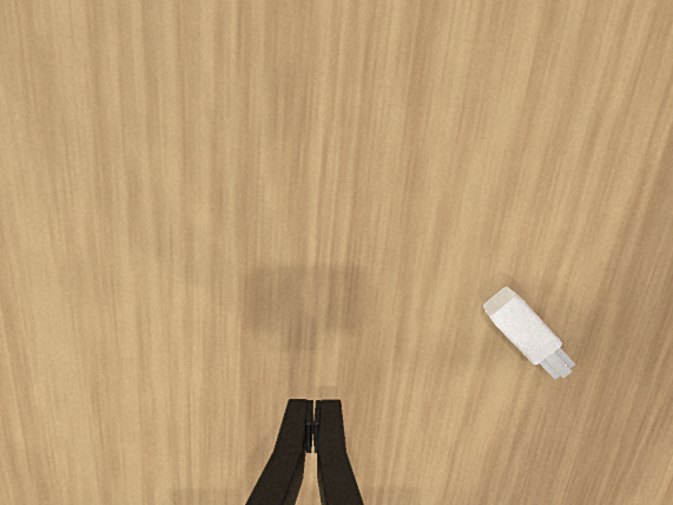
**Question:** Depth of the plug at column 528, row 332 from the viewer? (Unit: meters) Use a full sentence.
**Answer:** Measured from the camera, the plug at column 528, row 332 is 0.192 m away.

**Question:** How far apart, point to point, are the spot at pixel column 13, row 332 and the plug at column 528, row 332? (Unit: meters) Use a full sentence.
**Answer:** The vector from the spot at pixel column 13, row 332 to the plug at column 528, row 332 has a length of 0.226 m.

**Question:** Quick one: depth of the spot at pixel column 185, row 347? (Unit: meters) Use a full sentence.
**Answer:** The photo places the spot at pixel column 185, row 347 at a depth of 0.204 m.

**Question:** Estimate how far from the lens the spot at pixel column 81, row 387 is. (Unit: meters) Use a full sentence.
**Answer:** The spot at pixel column 81, row 387 is at a depth of 0.209 m.

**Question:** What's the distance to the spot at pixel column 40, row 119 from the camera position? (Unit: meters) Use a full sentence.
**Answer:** The photo places the spot at pixel column 40, row 119 at a depth of 0.170 m.

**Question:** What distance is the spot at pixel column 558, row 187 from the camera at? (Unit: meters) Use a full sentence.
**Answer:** The distance between the lens and the spot at pixel column 558, row 187 is 0.184 m.

